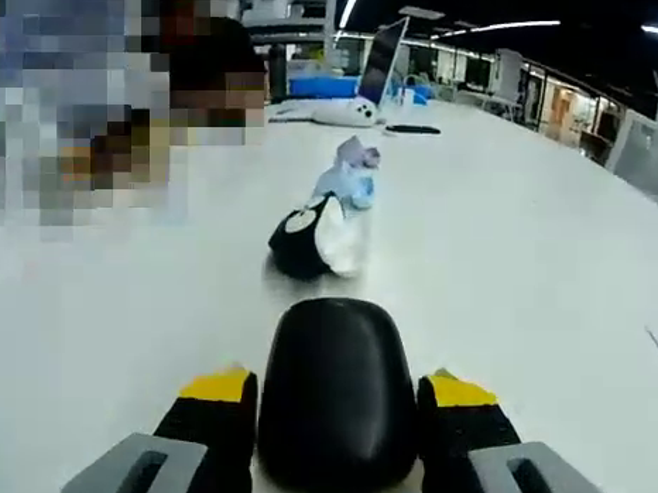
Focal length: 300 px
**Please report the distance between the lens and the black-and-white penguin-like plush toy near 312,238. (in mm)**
158 millimetres

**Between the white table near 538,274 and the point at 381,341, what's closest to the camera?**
the point at 381,341

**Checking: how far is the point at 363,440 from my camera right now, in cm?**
7.5 centimetres

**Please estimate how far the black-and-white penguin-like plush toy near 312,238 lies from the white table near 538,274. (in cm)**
17.6 centimetres

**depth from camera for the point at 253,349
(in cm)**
13.9 centimetres

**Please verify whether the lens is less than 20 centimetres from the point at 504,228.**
no

